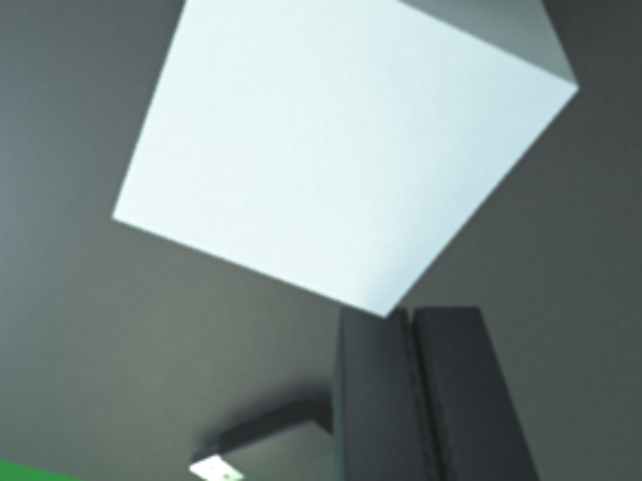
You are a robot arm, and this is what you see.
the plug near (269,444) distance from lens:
6.7 inches
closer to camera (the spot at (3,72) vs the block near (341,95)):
the block near (341,95)
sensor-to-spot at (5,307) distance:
6.0 inches
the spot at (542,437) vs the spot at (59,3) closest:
the spot at (59,3)
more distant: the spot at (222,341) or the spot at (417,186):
the spot at (222,341)
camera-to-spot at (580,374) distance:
6.3 inches
